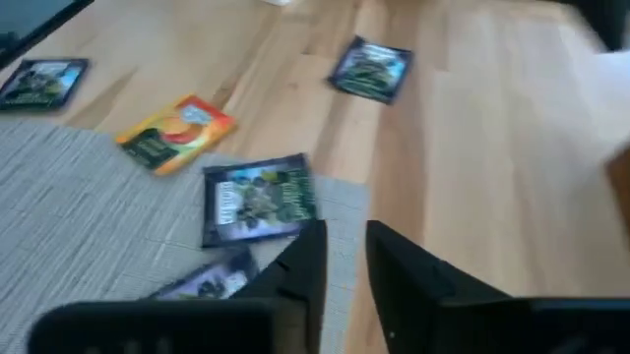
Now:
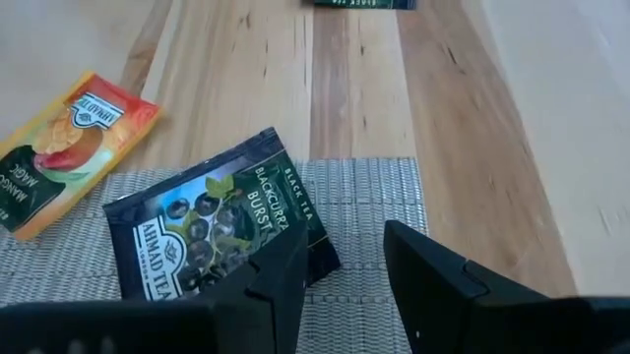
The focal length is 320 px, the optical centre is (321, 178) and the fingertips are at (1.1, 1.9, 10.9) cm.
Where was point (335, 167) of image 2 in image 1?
[328, 181]
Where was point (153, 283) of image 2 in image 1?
[221, 212]
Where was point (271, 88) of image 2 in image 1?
[298, 130]
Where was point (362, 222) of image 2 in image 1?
[334, 212]
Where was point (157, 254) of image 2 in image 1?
[227, 199]
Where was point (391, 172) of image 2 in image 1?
[354, 191]
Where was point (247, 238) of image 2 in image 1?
[277, 205]
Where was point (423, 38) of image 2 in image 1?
[391, 125]
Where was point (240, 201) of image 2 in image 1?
[278, 185]
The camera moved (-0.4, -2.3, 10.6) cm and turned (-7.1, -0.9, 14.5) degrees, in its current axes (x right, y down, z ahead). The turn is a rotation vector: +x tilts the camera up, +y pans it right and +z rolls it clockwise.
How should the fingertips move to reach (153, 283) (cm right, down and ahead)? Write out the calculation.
Match in image 1: (221, 212)
Lens distortion: small
Without the rotation = (221, 212) rotated by (7.1, 0.9, -14.5) degrees = (234, 196)
Disparity in y = 196 − 283 = -87 px
Pixels from centre = 196 − 178 = 18 px
Depth = (focal length × move down − pixels from centre × move ahead) / disparity = (320 × (-2.3) − 18 × 10.6) / (-87) = (-736 − 190.8) / (-87) = -926.8 / (-87) = 10.7 cm
Right of the camera = (x − centre x) × depth / focal length = (153 − 321) × 10.7 / 320 = -5.6 cm
Down from the camera = (y − centre y) × depth / focal length = (283 − 178) × 10.7 / 320 = 3.5 cm
From the fingertips = (right, down, depth) − fingertips = (-5.6, 3.5, 10.7) − (1.1, 1.9, 10.9) = (-6.7, 1.6, -0.2) cm
Is that point where the fingertips would close? no
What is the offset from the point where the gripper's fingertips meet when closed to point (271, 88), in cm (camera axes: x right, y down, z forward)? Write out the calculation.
Match in image 1: (298, 130)
Lens distortion: small
Without the rotation = (298, 130) rotated by (7.1, 0.9, -14.5) degrees = (286, 96)
Disparity in x = 286 − 271 = 15 px
Pixels from centre = 286 − 321 = -35 px
Depth = (focal length × move right − pixels from centre × move ahead) / disparity = (320 × (-0.4) − (-35) × 10.6) / 15 = (-128 − (-371)) / 15 = 243 / 15 = 16.2 cm
Right of the camera = (x − centre x) × depth / focal length = (271 − 321) × 16.2 / 320 = -2.5 cm
Down from the camera = (y − centre y) × depth / focal length = (88 − 178) × 16.2 / 320 = -4.6 cm
From the fingertips = (right, down, depth) − fingertips = (-2.5, -4.6, 16.2) − (1.1, 1.9, 10.9) = (-3.6, -6.5, 5.3) cm
Is that point where the fingertips would close? no
